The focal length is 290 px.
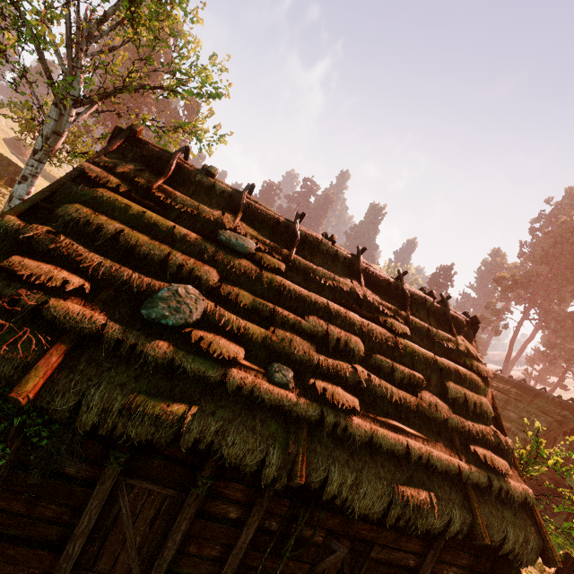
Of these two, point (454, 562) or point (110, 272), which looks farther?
point (454, 562)

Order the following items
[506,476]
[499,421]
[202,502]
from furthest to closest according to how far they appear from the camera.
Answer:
1. [499,421]
2. [506,476]
3. [202,502]

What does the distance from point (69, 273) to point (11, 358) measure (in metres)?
1.48

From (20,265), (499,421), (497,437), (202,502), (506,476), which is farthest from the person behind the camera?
(499,421)

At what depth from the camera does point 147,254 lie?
5613 mm

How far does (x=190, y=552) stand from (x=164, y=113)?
7934 cm

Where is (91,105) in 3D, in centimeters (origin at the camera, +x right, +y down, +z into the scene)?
(-864, -805, 1272)

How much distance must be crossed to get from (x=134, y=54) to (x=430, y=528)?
79808 mm

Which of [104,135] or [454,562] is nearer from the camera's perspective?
[454,562]

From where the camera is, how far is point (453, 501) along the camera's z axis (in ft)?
18.8

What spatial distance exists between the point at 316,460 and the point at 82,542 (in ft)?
12.7

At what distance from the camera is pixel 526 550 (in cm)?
604

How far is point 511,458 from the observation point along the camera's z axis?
729 centimetres

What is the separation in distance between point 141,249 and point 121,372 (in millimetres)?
2402

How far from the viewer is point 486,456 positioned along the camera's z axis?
21.7 ft

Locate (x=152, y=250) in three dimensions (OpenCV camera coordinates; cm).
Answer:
(-265, -72, 567)

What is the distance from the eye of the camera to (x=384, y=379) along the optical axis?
6.85 meters

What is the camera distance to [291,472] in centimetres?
465

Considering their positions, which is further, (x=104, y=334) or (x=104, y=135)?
(x=104, y=135)

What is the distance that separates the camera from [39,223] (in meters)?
5.13

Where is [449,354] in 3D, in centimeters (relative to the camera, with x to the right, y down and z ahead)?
(485, 202, 855)

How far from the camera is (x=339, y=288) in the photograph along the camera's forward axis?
7898 millimetres

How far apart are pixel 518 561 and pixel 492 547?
0.99 metres
